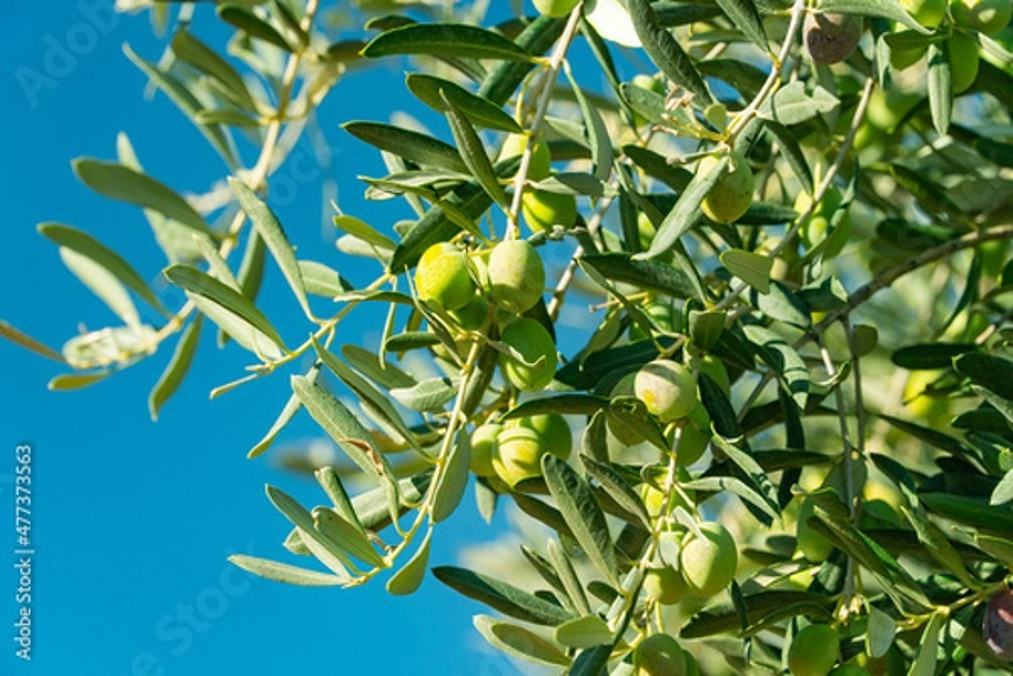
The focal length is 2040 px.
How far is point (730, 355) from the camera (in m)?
0.673
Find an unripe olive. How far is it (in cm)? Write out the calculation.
Pixel: (515, 276)
Edge pixels: (512, 240), (520, 311)
Apparent span = √((520 − 512)² + (311 − 240)²) = 71 px
Real span ≈ 2.1 cm
Depth = focal length × real span ÷ apparent span = 2040 × 2.1 ÷ 71 = 60.3 cm
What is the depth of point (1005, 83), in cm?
74.5
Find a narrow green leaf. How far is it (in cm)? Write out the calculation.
Pixel: (444, 43)
Edge pixels: (367, 44), (530, 56)
Apparent span = √((530 − 367)² + (56 − 44)²) = 163 px
Real span ≈ 5.3 cm
Depth = focal length × real span ÷ apparent span = 2040 × 5.3 ÷ 163 = 66.3 cm
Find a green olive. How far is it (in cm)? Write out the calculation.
Pixel: (728, 188)
Edge pixels: (725, 222), (733, 151)
Apparent span = √((733 − 725)² + (222 − 151)²) = 71 px
Real span ≈ 2.2 cm
Depth = focal length × real span ÷ apparent span = 2040 × 2.2 ÷ 71 = 63.2 cm
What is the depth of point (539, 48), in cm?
69.0
